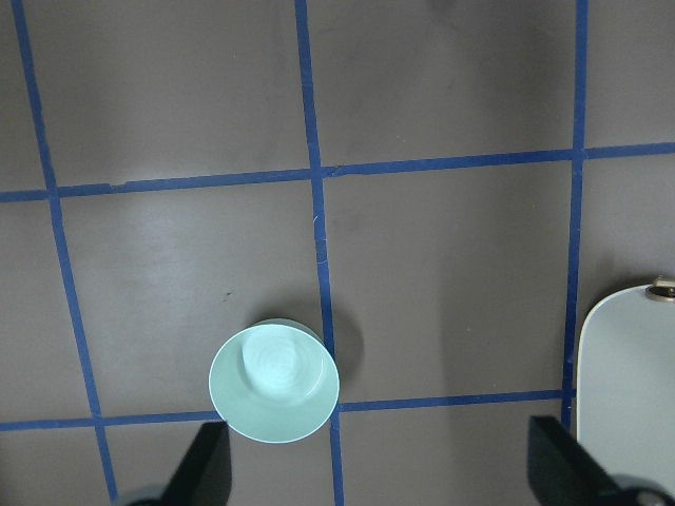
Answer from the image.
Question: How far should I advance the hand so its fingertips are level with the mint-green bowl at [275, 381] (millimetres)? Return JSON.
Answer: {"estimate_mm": 320}

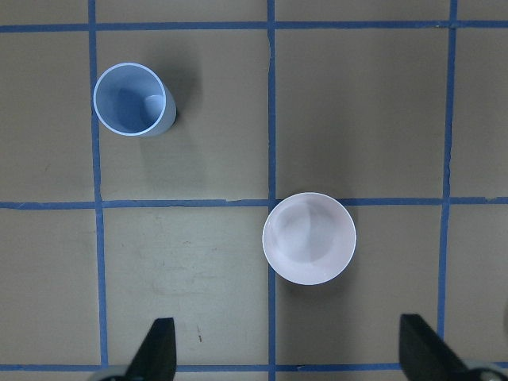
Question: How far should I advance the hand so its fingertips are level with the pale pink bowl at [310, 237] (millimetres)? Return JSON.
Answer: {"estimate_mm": 345}

